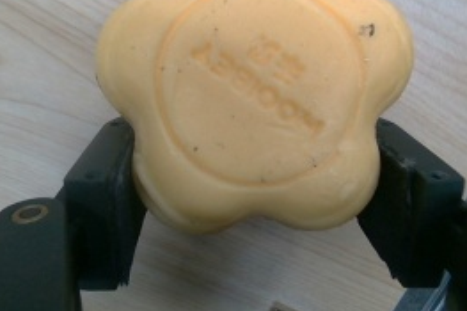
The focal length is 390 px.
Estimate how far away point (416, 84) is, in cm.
11.6
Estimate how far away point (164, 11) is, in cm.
6.7
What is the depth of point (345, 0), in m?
0.069
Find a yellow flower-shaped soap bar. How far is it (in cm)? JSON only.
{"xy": [254, 57], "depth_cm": 6.5}
